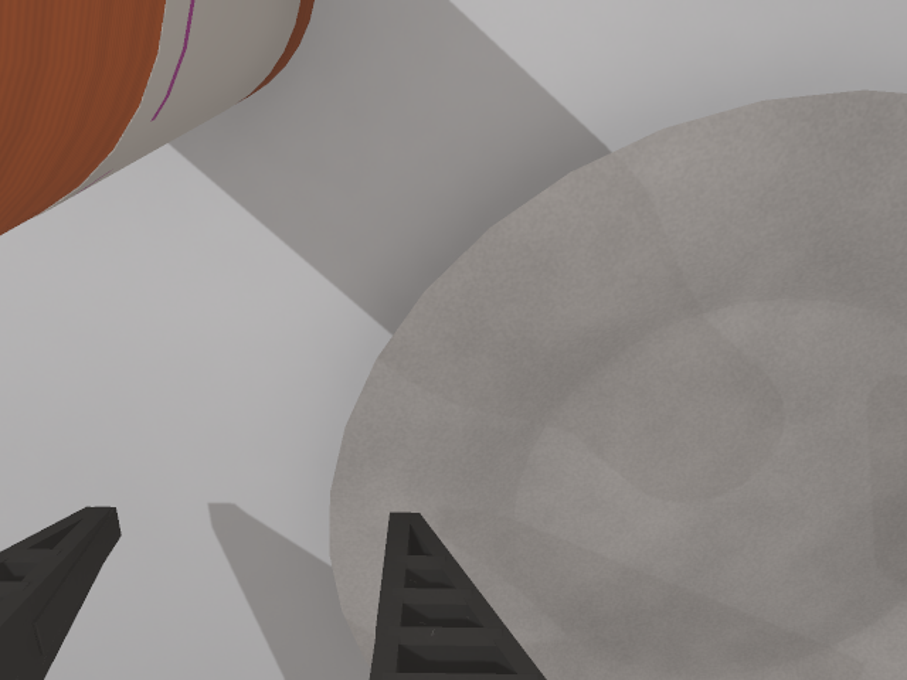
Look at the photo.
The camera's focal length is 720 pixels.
Query: Are you pointing at the plate near 665,408 closely enough that the miss is under 1 in? Answer in JSON.
Result: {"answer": false}
Query: In this camera frame, is pixel 727,556 above or below where the gripper is pointing, i.e. should it move up or down? Answer in JSON.
Result: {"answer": "down"}
Query: left/right distance from the fingertips to pixel 336,421
Use inches. Answer in JSON. Count right as positive.
Result: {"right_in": 0.5}
Query: How far vertically does pixel 336,421 sit from the gripper's forward line, in the gripper's own frame in inches? Answer in JSON. Positive means up.
Result: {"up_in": 0.4}
Query: How close are the fingertips to pixel 119,469, distance-wise in inches? Answer in JSON.
Result: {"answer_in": 1.6}
Query: How far should you strafe to line up with pixel 727,556 in inches? Answer in JSON. Count right as positive.
Result: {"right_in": 4.0}
Query: depth of the plate near 665,408
Use inches. Answer in JSON.
Result: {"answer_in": 5.9}
